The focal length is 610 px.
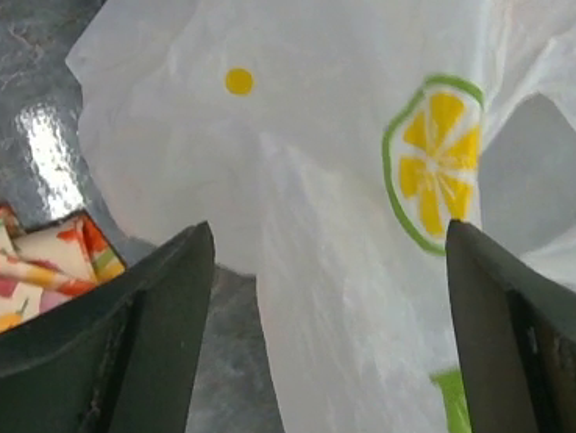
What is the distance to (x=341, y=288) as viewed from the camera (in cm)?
20.4

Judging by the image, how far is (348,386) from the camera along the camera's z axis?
0.645 ft

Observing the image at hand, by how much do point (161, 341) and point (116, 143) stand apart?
0.529 feet

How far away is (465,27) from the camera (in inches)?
7.87

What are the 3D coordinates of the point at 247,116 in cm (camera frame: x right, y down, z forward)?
(-1.6, -3.9, 24.1)

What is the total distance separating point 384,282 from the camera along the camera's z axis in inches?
8.57

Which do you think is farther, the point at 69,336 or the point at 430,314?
the point at 430,314

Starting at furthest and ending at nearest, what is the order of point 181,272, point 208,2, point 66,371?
point 208,2
point 181,272
point 66,371

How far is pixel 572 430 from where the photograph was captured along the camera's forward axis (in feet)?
0.243

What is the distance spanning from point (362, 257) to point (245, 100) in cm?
8.0

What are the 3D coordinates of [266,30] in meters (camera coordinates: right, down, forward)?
(-0.009, -0.074, 0.241)

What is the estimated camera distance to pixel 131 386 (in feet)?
0.318

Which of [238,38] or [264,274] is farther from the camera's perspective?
[238,38]

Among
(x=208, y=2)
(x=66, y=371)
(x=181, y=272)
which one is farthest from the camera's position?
(x=208, y=2)

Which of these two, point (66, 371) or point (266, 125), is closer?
point (66, 371)

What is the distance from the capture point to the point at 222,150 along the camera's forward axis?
23.1 centimetres

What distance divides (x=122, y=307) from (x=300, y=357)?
0.385 feet

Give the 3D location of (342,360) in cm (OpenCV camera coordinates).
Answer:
(1.8, 4.5, 19.8)

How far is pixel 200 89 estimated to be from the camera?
24.2cm

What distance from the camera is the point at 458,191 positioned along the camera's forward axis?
8.23 inches

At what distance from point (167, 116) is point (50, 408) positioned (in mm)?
182

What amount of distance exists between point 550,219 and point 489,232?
0.045 meters

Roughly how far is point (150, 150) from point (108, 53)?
0.104 m
